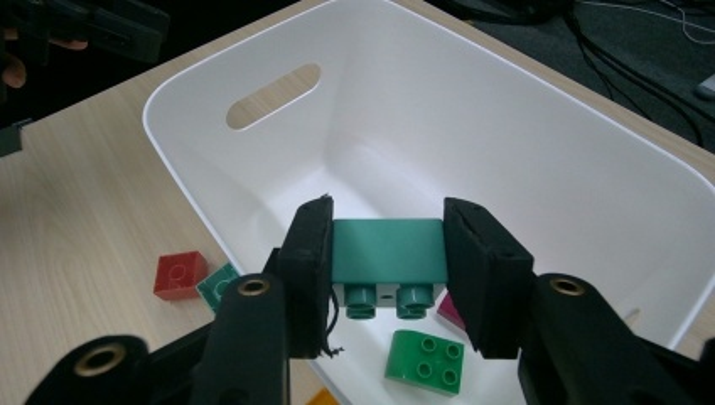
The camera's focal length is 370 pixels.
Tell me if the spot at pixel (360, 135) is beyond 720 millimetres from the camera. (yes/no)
no
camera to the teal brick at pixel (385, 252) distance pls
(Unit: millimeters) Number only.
97
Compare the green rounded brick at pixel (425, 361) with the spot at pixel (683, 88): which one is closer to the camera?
green rounded brick at pixel (425, 361)
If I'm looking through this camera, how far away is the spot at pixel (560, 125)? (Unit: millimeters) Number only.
205
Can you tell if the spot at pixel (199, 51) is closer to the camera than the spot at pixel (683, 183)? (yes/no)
no
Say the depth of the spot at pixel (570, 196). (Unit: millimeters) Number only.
222
